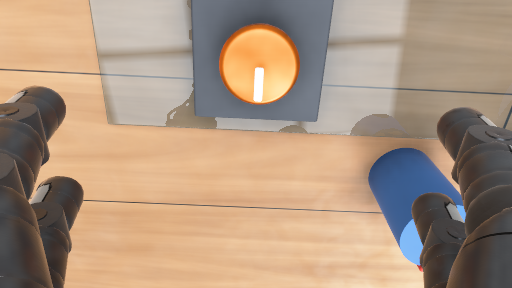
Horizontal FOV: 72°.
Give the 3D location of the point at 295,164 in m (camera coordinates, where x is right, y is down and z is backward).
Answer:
(0.037, 0.019, -0.333)

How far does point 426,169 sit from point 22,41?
13.40 inches

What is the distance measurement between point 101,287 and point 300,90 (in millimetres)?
325

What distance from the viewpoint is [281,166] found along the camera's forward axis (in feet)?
1.095

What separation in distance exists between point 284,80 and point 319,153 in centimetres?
10.4

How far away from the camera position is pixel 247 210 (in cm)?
35.8

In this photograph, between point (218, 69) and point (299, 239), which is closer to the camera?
point (218, 69)

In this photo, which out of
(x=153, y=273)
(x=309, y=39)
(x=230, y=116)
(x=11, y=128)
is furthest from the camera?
(x=153, y=273)

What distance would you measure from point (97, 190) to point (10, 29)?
15.6 cm

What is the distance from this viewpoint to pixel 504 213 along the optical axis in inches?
2.72

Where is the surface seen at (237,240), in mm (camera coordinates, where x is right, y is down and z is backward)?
(-20, 102, -376)

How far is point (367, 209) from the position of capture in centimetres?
35.6

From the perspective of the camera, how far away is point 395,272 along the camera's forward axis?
396mm

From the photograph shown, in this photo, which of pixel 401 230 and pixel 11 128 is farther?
pixel 401 230

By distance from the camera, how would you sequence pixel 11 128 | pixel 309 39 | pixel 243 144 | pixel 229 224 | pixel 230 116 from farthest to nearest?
1. pixel 229 224
2. pixel 243 144
3. pixel 230 116
4. pixel 309 39
5. pixel 11 128

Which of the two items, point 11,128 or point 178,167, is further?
point 178,167

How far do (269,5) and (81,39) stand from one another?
0.152m

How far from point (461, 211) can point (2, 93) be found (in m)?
0.375

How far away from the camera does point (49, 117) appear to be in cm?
11.2

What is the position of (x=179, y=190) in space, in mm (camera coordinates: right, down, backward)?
(-75, 45, -347)

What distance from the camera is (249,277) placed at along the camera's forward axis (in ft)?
1.316

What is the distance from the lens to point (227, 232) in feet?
1.217

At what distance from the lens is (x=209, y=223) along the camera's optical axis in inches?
14.40
